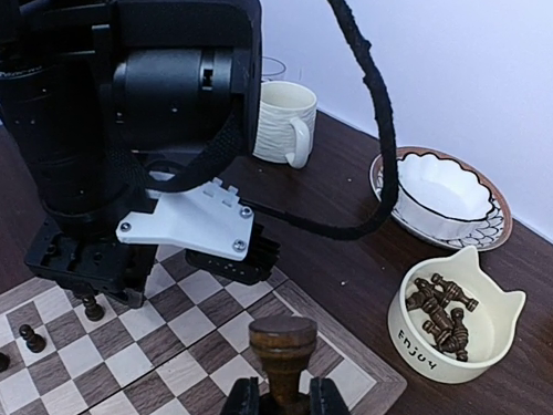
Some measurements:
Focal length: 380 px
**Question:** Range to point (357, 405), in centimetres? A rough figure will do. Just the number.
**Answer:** 26

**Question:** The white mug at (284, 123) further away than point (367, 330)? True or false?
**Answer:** true

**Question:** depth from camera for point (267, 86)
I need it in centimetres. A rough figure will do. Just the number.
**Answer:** 52

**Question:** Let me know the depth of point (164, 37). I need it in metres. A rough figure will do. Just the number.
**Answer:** 0.12

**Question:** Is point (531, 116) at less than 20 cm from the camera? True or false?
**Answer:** false

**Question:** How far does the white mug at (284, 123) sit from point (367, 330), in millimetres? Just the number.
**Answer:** 275

